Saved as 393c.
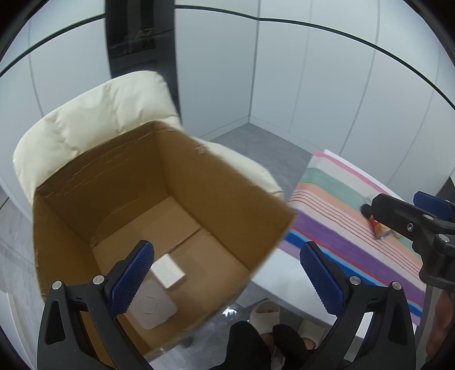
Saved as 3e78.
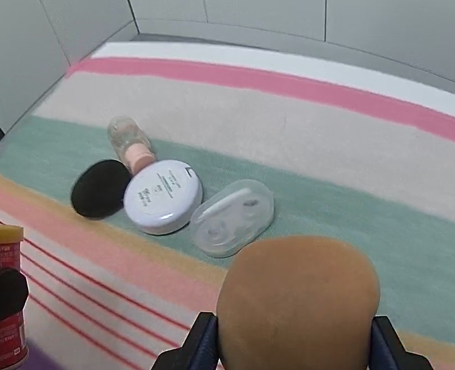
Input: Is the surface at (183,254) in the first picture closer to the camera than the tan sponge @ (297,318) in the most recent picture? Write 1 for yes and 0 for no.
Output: 0
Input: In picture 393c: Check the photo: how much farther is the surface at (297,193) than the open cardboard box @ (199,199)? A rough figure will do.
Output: 11 cm
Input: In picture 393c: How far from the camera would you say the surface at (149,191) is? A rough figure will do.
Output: 39 cm
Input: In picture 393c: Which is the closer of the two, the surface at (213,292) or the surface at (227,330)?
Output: the surface at (213,292)
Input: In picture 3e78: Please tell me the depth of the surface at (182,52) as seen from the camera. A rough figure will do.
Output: 38 cm
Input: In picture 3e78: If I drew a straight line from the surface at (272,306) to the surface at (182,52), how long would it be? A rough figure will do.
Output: 34 cm
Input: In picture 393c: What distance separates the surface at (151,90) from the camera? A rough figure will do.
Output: 40 cm
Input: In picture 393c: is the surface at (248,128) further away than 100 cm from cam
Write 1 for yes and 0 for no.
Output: 1
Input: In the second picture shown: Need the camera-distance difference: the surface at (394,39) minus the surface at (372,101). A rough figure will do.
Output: 59 cm
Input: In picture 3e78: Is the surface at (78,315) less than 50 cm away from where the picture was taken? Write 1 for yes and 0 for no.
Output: 1
